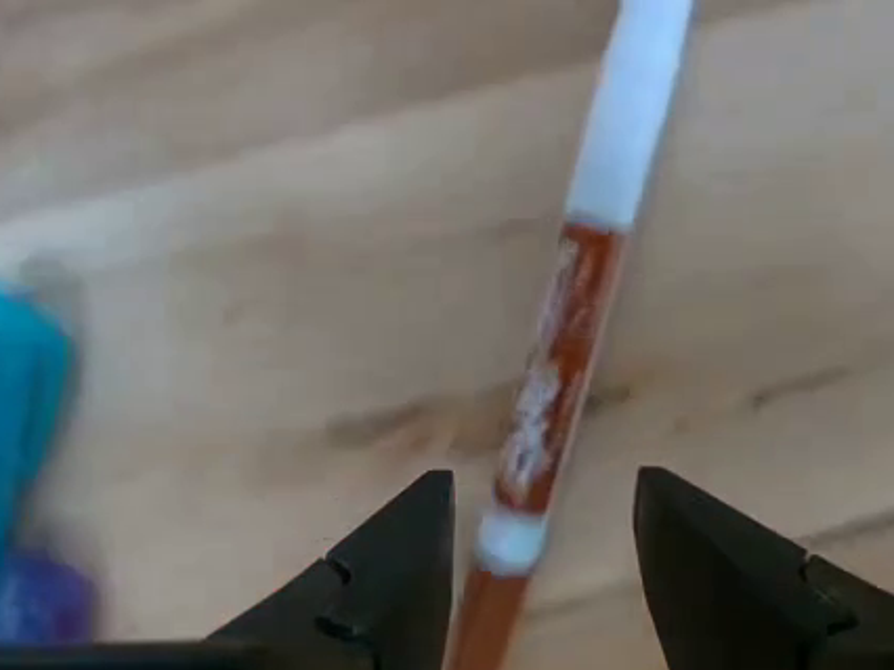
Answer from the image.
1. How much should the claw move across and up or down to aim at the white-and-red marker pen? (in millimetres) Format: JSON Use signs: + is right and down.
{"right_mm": 3, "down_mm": -27}
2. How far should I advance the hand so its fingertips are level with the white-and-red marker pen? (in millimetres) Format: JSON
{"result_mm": 11}
